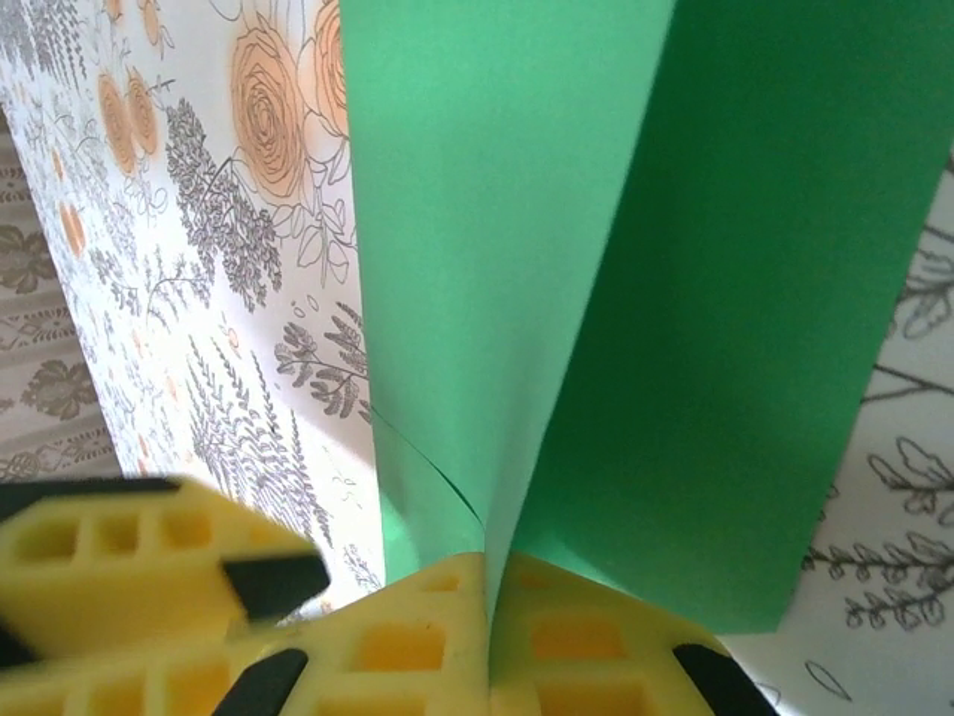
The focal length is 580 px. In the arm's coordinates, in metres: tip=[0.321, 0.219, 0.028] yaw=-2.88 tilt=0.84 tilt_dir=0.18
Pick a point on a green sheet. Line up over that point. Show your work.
Green sheet: at (726, 163)
Going straight down, the gripper lands at: (543, 542)
Error right in the image ≈ 0.023 m
Error up in the image ≈ 0.063 m
Image right, in the arm's axes = (cos(yaw), sin(yaw)) = (cos(-2.88), sin(-2.88)) = (-0.966, -0.259)
Image up, in the arm's axes = (-sin(yaw), cos(yaw)) = (0.259, -0.966)
Move = error right × image right + error up × image up = 0.023 × (-0.966, -0.259) + 0.063 × (0.259, -0.966) = (-0.006, -0.067) m
Target = tip + move = (0.321, 0.219) + (-0.006, -0.067) = (0.315, 0.152) m
Length of the move = √((-0.006)² + (-0.067)²) = 0.067 m
Already lined up (within 0.02 m)? 0.067 ≥ 0.02, so no
